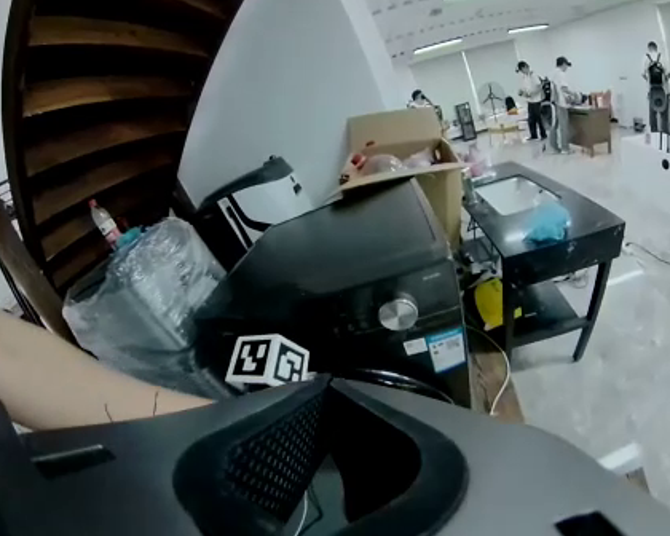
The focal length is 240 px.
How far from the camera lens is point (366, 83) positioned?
130.1 cm

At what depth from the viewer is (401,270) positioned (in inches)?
13.95

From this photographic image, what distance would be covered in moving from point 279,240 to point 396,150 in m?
0.988

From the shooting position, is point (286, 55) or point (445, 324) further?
point (286, 55)

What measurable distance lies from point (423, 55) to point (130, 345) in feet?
22.321

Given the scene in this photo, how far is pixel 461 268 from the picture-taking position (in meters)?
1.288

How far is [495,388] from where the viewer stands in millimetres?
848

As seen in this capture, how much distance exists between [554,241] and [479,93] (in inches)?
252.59

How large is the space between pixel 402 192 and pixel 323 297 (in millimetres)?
420

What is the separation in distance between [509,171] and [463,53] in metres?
5.712

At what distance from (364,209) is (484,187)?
3.099ft

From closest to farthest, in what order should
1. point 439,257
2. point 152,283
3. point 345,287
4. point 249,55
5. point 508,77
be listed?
point 439,257
point 345,287
point 152,283
point 249,55
point 508,77

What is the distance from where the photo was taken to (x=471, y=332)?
44.24 inches

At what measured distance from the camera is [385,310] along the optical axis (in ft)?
1.209

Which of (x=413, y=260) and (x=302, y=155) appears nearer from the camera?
(x=413, y=260)

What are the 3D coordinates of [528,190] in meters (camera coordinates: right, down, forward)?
(0.938, -0.370, 0.953)

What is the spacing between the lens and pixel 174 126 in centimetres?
135.2

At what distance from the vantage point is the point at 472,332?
112.0 centimetres

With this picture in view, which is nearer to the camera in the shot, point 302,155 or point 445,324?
point 445,324

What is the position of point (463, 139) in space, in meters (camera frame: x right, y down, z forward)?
(3.200, -3.187, 5.160)

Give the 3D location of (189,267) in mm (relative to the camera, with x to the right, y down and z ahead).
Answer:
(-567, -1, 857)

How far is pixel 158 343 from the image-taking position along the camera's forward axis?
71.7 centimetres

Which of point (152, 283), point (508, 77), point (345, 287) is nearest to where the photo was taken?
point (345, 287)
